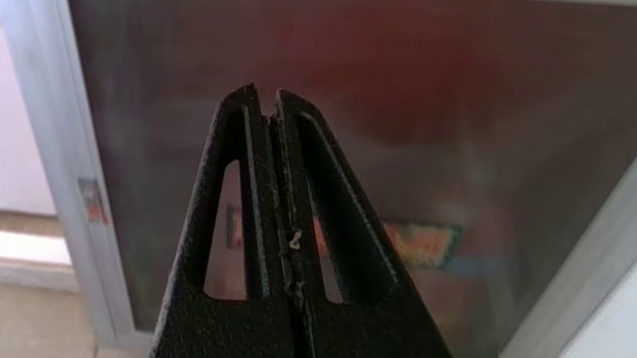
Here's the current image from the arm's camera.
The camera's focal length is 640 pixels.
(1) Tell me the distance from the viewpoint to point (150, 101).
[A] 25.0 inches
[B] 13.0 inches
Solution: [A] 25.0 inches
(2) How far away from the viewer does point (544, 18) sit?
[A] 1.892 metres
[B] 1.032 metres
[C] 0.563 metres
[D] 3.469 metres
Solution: [C] 0.563 metres
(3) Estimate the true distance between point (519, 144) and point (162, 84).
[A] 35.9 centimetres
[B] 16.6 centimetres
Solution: [A] 35.9 centimetres
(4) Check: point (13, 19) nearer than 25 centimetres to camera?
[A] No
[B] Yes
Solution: [A] No
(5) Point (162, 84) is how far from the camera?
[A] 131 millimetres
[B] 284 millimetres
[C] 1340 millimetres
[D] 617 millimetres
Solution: [D] 617 millimetres
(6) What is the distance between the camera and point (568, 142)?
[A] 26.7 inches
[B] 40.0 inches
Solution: [A] 26.7 inches
